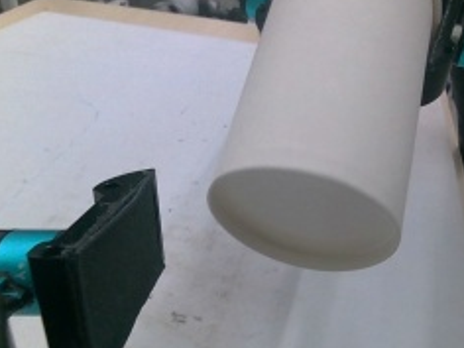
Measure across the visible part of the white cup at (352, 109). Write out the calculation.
True size ≈ 5.0 cm
Endpoints: (245, 92), (416, 120)
Size in the image = √((416 − 245)² + (120 − 92)²) = 173 px
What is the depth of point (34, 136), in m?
0.333
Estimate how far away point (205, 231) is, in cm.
27.0
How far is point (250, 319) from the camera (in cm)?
22.5
